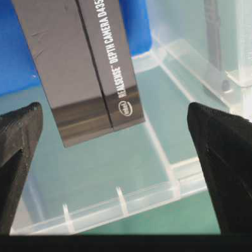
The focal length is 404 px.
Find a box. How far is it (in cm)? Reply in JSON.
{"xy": [82, 37], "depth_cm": 21.3}
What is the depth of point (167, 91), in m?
0.29
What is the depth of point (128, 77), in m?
0.23
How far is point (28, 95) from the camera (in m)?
0.33
